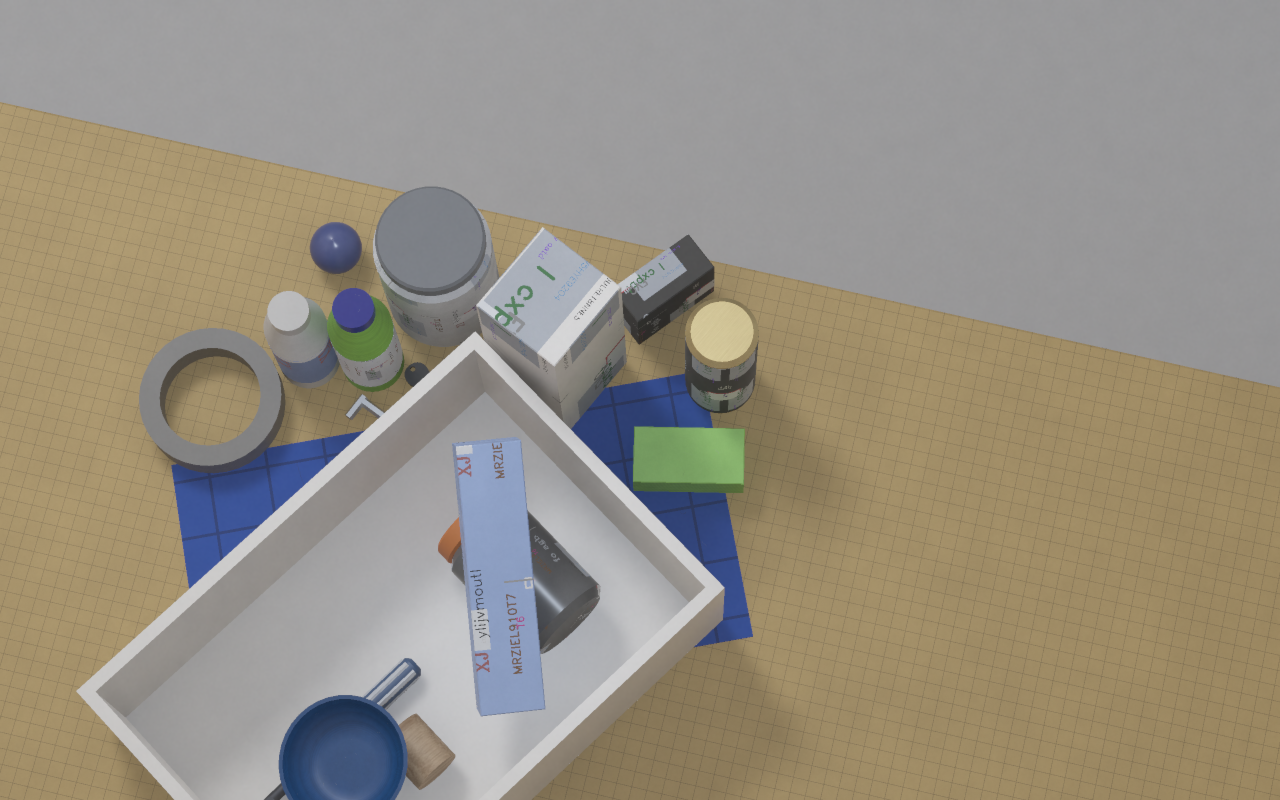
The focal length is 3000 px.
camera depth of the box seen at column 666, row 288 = 7.3 feet
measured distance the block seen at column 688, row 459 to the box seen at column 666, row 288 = 0.4 feet
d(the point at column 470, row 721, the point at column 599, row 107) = 3.8 feet
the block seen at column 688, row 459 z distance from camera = 7.3 feet
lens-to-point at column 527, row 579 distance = 7.0 feet
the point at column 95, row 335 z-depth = 7.5 feet
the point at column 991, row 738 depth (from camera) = 7.2 feet
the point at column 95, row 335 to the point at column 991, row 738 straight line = 2.4 feet
